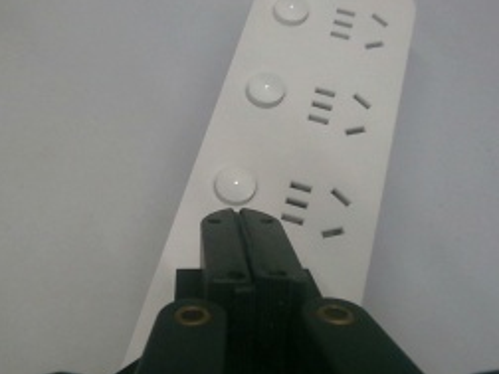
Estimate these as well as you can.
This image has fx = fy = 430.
1. 3 cm wide hole, the round white button at pixel [234, 183] pass or not
Answer yes or no.
yes
2. How far is the round white button at pixel [234, 183] away from the power strip at pixel [296, 145] in centimeters? Roughly is fine. Number only.
3
